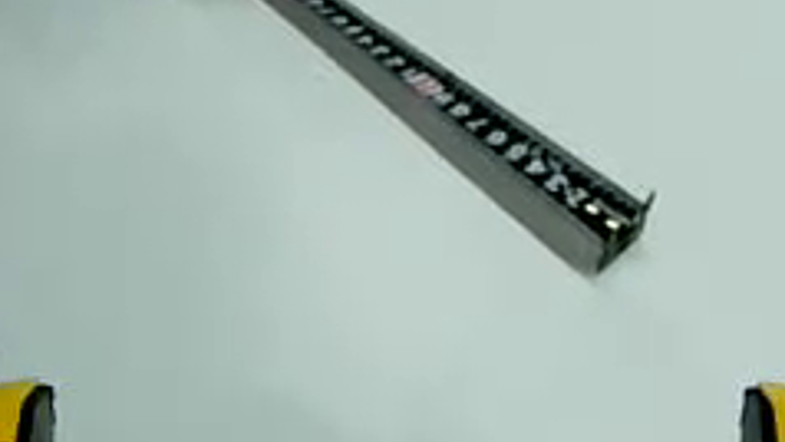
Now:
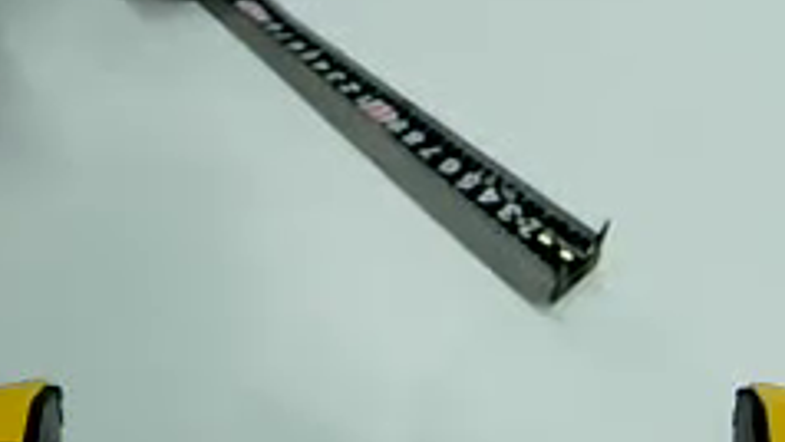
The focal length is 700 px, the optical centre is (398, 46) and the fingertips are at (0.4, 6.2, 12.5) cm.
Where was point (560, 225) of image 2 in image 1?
[607, 195]
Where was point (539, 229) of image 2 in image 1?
[586, 199]
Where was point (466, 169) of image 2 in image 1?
[513, 141]
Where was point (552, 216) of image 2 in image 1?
[599, 186]
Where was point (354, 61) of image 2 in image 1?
[397, 35]
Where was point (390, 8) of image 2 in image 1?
out of view
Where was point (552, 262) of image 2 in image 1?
[600, 231]
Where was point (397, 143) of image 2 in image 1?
[444, 116]
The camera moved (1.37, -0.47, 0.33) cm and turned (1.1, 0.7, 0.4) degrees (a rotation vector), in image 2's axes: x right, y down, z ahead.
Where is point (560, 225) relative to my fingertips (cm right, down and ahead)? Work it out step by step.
Same point in image 1: (607, 195)
Lens distortion: small
Without the rotation = (607, 195) rotated by (-1.1, -0.7, -0.4) degrees = (600, 207)
Parallax in x = 600 - 560 = 40 px
Pixels from centre = 600 - 398 = 202 px
Depth = (focal length × move right - pixels from centre × move ahead) / parallax = (700 × 1.37 - 202 × 0.33) / 40 = (959 - 66.66) / 40 = 892.34 / 40 = 22.3 cm
Right of the camera ≈ 5.4 cm
Down from the camera ≈ 6.0 cm
From the fingertips = (right, down, depth) - fingertips = (5.4, 6.0, 22.3) - (0.4, 6.2, 12.5) = (5.0, -0.2, 9.8) cm
If I closed now, would that point be between the fingertips? no
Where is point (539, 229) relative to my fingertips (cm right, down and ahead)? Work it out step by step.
Same point in image 1: (586, 199)
Lens distortion: small
Without the rotation = (586, 199) rotated by (-1.1, -0.7, -0.4) degrees = (579, 211)
Parallax in x = 579 - 539 = 40 px
Pixels from centre = 579 - 398 = 181 px
Depth = (focal length × move right - pixels from centre × move ahead) / parallax = (700 × 1.37 - 181 × 0.33) / 40 = (959 - 59.73) / 40 = 899.27 / 40 = 22.5 cm
Right of the camera ≈ 4.7 cm
Down from the camera ≈ 6.1 cm
From the fingertips = (right, down, depth) - fingertips = (4.7, 6.1, 22.5) - (0.4, 6.2, 12.5) = (4.3, -0.1, 10.0) cm
If I closed now, would that point be between the fingertips? no
